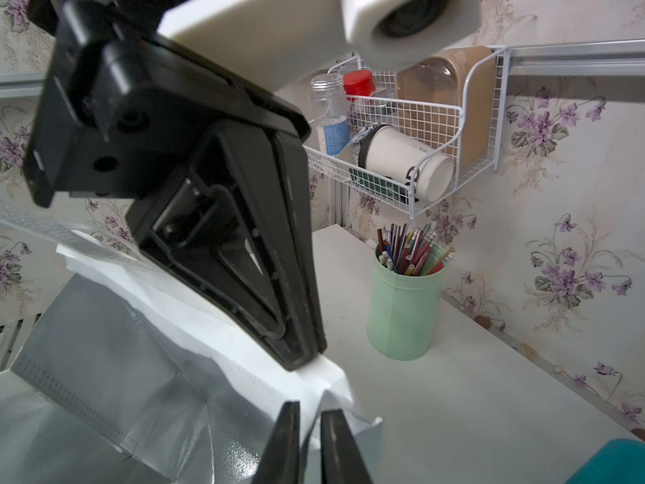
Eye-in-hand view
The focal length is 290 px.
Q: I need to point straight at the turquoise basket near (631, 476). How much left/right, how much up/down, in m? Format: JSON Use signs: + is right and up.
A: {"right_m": 0.286, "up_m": -0.188}
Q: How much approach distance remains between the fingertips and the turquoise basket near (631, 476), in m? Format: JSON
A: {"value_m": 0.082}
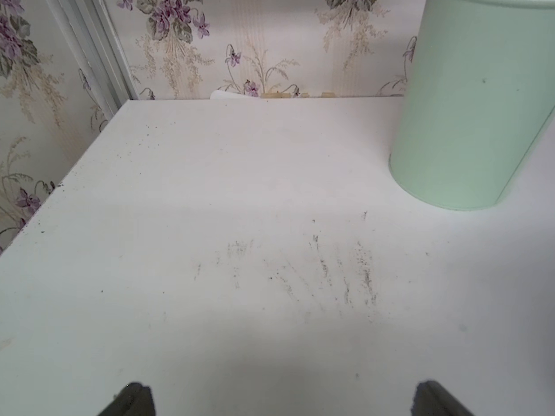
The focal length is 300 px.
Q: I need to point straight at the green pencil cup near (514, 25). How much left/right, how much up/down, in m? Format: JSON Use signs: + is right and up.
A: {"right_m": 0.120, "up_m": 0.105}
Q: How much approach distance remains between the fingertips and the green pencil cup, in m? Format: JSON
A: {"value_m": 0.122}
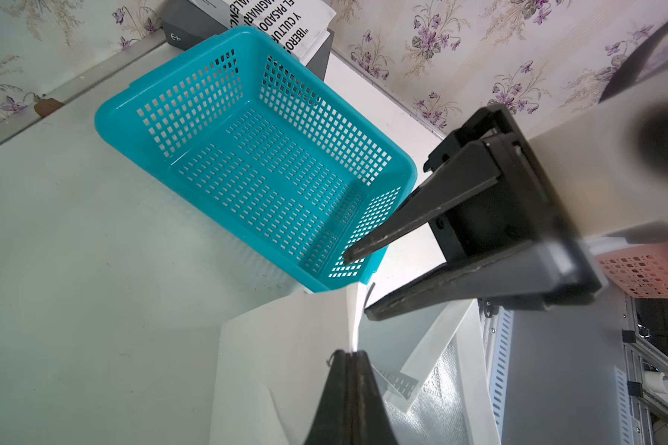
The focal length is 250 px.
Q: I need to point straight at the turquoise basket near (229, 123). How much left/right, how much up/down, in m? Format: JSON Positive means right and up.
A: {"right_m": -0.211, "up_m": 0.032}
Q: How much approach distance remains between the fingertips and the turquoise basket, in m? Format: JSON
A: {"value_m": 0.393}
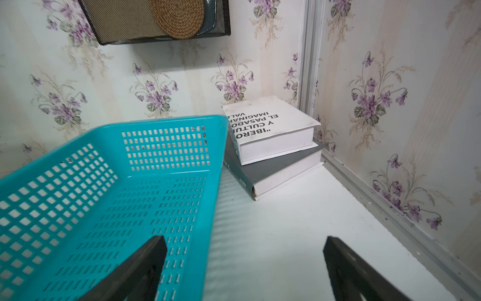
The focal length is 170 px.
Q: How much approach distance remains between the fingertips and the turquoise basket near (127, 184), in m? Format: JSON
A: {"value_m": 0.211}
